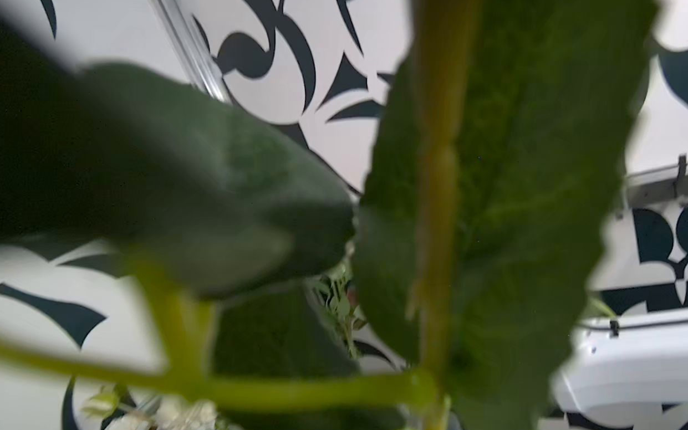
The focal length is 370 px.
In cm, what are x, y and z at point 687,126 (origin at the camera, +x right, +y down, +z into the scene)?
(43.2, -10.7, 39.3)

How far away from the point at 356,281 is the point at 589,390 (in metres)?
0.291

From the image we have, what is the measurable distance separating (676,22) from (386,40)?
14.92 inches

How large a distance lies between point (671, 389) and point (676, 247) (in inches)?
13.02

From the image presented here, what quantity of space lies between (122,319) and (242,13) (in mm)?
484

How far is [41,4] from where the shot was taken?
0.623 meters

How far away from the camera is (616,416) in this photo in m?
0.599

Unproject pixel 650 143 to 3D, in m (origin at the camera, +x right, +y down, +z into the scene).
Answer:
(0.403, -0.089, 0.420)

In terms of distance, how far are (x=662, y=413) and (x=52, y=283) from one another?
94.8 cm

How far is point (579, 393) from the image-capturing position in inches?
10.83

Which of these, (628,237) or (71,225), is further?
(628,237)

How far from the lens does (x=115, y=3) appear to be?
27.36 inches

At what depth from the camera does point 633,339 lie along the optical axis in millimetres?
247

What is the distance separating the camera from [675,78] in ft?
1.263

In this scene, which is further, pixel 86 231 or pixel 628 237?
pixel 628 237

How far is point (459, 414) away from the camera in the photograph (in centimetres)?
8.1

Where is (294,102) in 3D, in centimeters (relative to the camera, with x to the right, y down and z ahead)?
(-7.8, -18.5, 69.1)

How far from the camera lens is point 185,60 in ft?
2.481

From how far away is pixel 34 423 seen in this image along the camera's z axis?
0.503m

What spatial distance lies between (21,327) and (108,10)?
0.454 m
